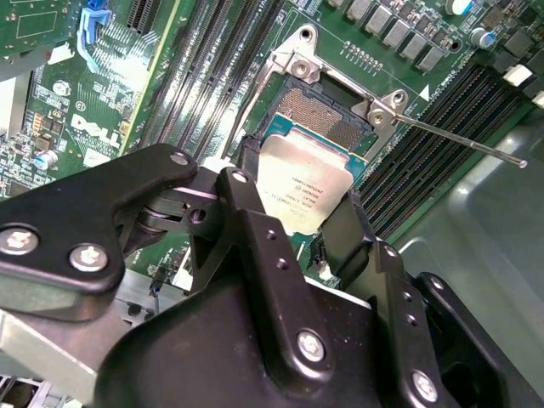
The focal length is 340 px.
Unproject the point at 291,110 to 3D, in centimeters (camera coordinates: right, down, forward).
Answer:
(1.0, -4.6, 17.0)

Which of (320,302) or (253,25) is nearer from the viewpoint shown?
(320,302)

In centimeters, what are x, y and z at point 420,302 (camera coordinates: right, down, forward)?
(4.2, 2.8, 9.5)

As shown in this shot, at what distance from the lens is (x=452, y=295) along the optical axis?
11.2 centimetres

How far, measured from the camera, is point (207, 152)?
18.4cm

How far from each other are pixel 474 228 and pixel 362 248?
0.294 feet

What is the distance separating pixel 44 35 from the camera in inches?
4.77

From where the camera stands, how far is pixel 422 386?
6.7 centimetres

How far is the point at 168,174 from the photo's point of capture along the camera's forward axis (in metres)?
0.096

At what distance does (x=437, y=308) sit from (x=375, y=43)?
0.387 ft

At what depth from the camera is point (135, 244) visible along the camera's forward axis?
0.098 meters

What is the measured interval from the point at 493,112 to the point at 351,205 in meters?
0.095

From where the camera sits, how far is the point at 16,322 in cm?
5.5

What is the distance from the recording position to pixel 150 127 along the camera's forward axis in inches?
6.87

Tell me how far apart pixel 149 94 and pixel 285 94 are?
6.3 centimetres

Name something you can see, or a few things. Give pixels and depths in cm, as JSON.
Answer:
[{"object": "thin locking lever", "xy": [460, 139], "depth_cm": 12.8}, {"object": "cpu", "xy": [302, 183], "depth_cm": 14.7}]

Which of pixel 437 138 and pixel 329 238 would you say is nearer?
pixel 329 238

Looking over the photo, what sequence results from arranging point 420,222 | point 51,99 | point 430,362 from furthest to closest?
point 420,222
point 51,99
point 430,362
